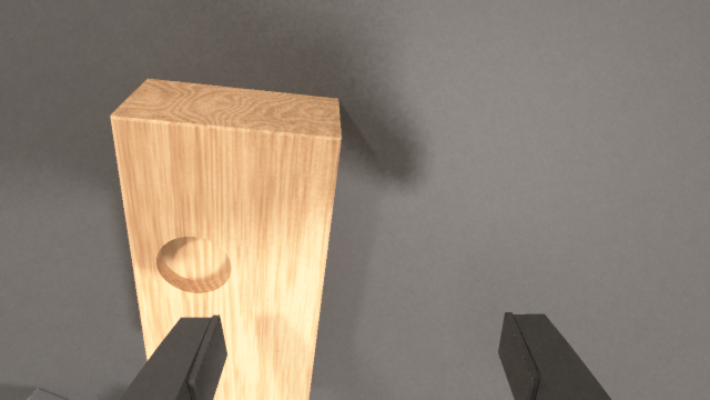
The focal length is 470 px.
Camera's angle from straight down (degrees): 32°
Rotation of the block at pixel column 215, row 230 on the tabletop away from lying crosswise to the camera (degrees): 83°
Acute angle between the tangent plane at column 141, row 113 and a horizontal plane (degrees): 89°
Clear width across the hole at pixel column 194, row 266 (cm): 1.7 centimeters
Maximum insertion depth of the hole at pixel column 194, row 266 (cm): 0.4 centimeters
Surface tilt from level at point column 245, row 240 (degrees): 0°
